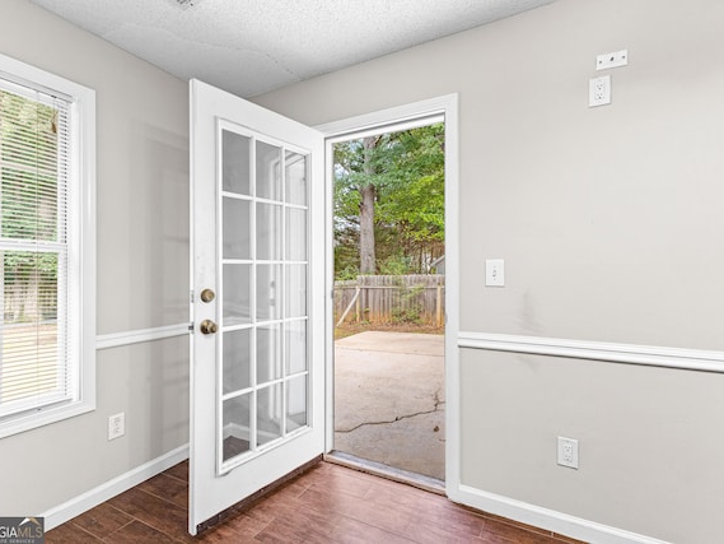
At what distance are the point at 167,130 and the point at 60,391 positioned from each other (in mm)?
1531

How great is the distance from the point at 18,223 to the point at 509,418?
7.87ft

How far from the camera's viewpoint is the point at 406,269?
7743 mm

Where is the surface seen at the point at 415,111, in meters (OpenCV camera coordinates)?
(0.29, -0.85, 2.04)

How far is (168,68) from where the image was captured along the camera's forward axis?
230cm

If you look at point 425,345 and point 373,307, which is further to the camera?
point 373,307

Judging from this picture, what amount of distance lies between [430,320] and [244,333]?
548 centimetres

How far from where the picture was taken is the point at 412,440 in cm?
279

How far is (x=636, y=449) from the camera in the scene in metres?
1.55

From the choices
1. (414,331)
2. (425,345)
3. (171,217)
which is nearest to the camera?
(171,217)

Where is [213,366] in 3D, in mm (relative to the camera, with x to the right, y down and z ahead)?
(-681, 431, 1776)

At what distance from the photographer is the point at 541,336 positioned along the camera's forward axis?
5.70ft

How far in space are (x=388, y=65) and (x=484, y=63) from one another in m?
0.54

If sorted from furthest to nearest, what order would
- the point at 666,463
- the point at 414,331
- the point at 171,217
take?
the point at 414,331 → the point at 171,217 → the point at 666,463

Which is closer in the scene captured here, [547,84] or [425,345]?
[547,84]

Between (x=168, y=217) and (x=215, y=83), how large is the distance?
3.05 ft

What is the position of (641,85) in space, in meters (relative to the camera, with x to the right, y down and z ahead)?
(1.14, -0.75, 1.53)

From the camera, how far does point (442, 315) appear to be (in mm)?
7000

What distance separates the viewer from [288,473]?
2131 millimetres

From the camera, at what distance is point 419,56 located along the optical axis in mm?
2034

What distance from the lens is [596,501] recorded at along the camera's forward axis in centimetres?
162

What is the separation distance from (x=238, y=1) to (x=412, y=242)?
6291 mm
